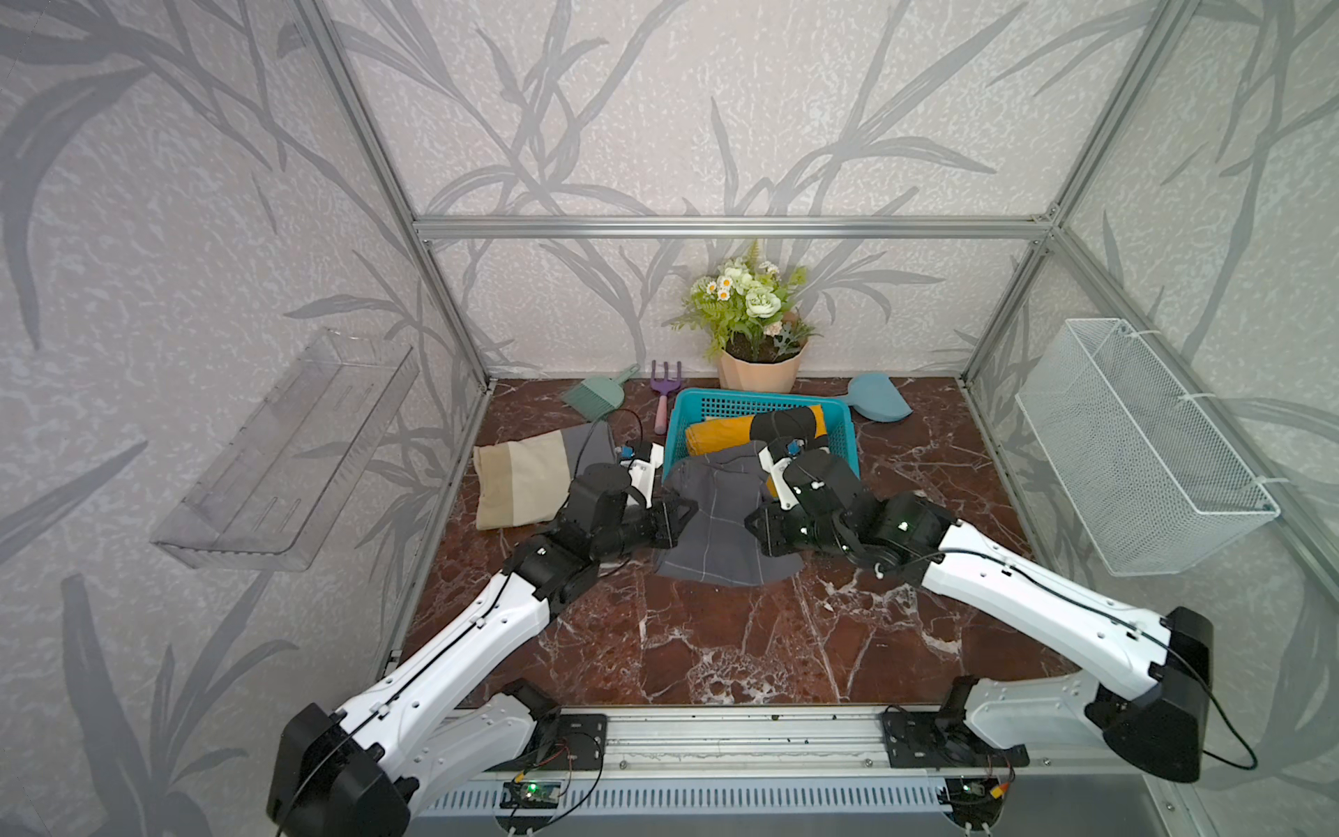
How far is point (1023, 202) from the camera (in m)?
0.95
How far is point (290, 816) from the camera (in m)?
0.41
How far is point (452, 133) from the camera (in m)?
0.85
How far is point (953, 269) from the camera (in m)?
1.07
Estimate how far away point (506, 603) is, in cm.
50.8
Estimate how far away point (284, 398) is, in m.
0.69
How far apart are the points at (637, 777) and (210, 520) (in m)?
0.63
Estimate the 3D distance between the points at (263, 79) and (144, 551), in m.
0.59
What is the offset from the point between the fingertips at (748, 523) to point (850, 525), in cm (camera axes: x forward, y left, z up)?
-20.2, -9.0, 3.9
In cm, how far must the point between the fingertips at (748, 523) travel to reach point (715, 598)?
22.7
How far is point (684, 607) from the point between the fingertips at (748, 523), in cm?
24.2
